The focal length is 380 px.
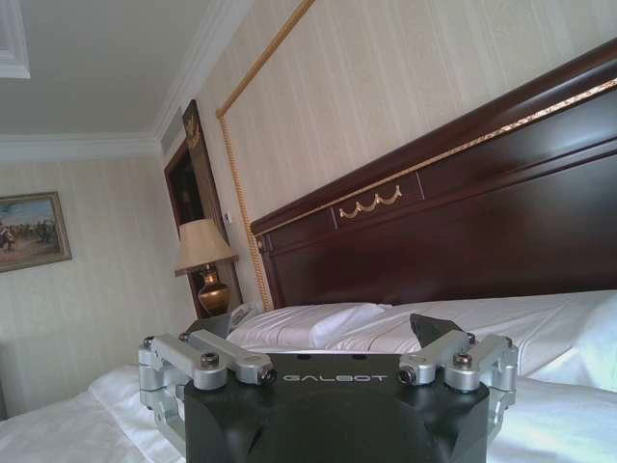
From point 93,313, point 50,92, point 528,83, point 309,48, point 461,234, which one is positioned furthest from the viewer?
point 93,313

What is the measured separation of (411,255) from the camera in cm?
133.6

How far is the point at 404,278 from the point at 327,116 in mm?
770

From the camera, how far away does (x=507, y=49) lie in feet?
3.31

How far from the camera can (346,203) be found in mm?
1561

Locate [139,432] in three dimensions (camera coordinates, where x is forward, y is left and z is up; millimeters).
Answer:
(806, 356, -428)

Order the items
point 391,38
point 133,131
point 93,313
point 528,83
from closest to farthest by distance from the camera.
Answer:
point 528,83 < point 391,38 < point 93,313 < point 133,131

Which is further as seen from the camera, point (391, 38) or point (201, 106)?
point (201, 106)

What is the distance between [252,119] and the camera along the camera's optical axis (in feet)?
7.14

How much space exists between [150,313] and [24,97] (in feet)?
6.41

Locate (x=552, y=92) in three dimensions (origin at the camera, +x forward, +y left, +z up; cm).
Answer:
(88.7, -58.7, 33.6)

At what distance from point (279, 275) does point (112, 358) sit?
2.03 m

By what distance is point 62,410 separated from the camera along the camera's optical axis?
1.25m

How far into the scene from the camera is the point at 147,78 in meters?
2.85

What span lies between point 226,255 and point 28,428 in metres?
1.47

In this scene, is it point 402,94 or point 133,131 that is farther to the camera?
point 133,131

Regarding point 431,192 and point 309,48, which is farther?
point 309,48

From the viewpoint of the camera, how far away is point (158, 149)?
3782 millimetres

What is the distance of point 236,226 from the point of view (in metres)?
2.58

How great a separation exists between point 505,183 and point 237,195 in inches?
68.08

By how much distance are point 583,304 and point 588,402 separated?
46.3 cm

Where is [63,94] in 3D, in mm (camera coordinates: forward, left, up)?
(2731, 1761, 1022)

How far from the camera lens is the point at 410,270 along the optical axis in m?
1.35
